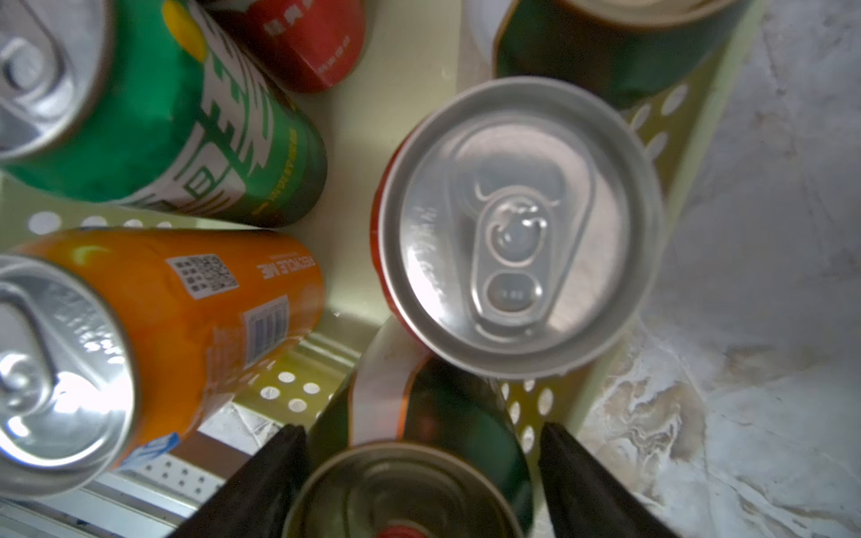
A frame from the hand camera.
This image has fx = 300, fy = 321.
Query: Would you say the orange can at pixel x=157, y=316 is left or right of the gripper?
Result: left
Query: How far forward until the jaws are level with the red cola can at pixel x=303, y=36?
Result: 8.9cm
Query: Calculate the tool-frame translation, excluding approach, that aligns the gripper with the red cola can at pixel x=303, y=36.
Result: left: 5.2cm, up: 11.2cm
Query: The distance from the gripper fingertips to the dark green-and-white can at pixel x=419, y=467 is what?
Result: 3.1cm
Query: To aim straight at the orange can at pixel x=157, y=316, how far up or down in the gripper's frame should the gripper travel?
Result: up: 4.5cm
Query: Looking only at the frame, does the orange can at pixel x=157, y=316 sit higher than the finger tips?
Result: yes
